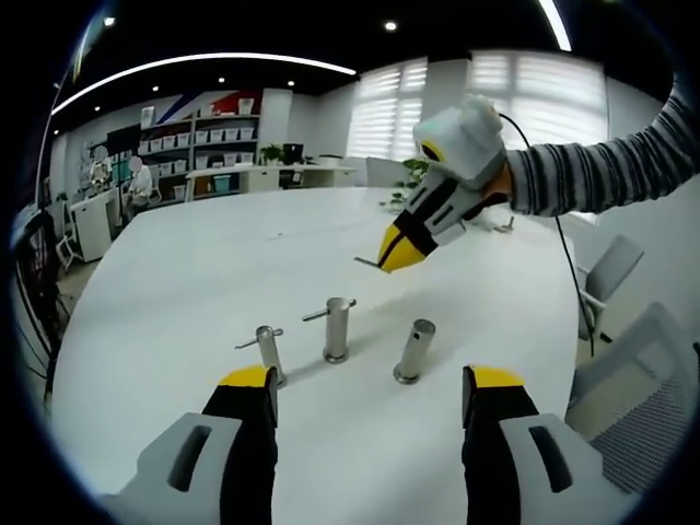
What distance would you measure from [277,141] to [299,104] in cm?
113.5

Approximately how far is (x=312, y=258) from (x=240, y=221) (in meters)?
0.31

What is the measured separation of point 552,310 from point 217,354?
537 mm

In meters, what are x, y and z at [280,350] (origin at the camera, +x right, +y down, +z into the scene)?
(-0.086, 0.084, 0.215)

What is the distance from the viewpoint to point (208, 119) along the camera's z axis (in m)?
3.24

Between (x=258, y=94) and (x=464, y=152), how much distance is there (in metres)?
5.79

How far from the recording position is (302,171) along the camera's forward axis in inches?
148.13

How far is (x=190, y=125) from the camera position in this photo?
3.03m

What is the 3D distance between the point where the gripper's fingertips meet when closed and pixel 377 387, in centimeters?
9.1

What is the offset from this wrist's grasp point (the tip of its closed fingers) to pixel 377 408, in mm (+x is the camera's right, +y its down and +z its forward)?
(8, 60, 56)

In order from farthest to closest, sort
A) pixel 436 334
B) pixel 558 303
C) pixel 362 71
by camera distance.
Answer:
1. pixel 362 71
2. pixel 558 303
3. pixel 436 334

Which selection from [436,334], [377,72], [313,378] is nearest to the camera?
[313,378]

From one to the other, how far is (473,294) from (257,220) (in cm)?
55.4

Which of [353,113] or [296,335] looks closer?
[296,335]

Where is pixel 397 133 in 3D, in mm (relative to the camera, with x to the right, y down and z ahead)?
(510, -2086, 3156)

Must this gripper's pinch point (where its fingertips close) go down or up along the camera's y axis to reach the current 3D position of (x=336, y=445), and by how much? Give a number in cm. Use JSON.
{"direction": "down", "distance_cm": 7.5}

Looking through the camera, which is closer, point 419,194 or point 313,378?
point 313,378

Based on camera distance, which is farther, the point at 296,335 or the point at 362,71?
the point at 362,71

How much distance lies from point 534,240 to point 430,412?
1.02 metres

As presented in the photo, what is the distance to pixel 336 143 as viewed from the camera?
170.86 inches

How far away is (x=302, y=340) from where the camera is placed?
23.3cm

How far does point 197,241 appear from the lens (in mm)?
419

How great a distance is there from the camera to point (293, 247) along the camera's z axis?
0.44 m

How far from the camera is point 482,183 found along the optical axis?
182 millimetres

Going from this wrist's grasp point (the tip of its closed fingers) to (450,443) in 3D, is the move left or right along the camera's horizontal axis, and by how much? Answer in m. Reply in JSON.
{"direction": "right", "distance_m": 0.066}

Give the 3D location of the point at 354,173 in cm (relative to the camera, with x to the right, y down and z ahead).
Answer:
(-14.6, -141.5, 326.3)

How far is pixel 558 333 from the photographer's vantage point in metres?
0.27
